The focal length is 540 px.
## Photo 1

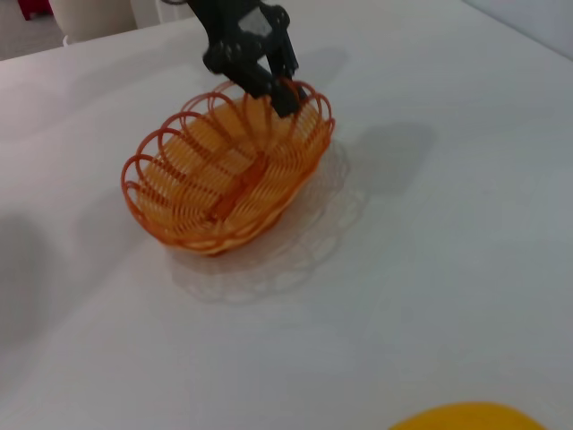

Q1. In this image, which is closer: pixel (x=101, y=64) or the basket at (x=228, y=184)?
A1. the basket at (x=228, y=184)

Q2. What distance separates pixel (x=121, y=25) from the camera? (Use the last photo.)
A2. approximately 169.6 centimetres

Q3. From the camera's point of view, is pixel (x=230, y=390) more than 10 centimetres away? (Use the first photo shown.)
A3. yes

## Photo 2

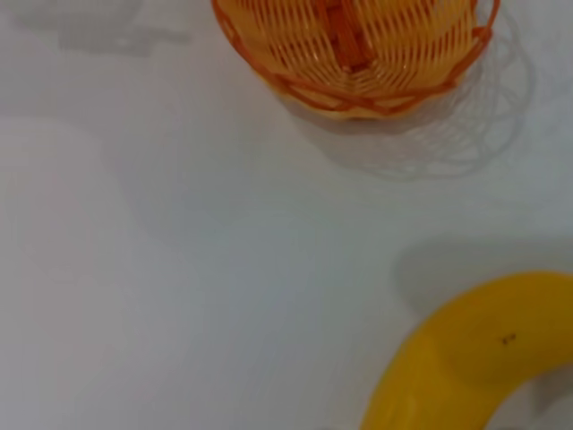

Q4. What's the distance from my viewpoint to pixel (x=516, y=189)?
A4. approximately 23.5 centimetres

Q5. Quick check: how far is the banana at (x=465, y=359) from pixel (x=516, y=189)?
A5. approximately 8.5 centimetres

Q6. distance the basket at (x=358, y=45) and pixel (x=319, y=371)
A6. approximately 16.0 centimetres

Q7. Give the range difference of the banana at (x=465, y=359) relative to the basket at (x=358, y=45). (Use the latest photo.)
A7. approximately -8.5 centimetres

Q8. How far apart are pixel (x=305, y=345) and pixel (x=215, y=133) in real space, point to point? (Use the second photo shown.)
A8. approximately 11.4 centimetres

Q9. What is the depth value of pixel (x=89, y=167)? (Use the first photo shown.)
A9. approximately 46.7 centimetres

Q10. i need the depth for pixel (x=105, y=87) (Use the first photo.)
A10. approximately 58.1 centimetres

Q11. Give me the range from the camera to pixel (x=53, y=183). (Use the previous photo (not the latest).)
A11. approximately 45.4 centimetres

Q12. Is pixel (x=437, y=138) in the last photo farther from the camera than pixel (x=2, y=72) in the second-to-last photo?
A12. no

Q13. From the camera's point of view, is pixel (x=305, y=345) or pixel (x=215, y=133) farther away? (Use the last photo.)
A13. pixel (x=215, y=133)

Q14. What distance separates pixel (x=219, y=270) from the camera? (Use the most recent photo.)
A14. approximately 23.6 centimetres

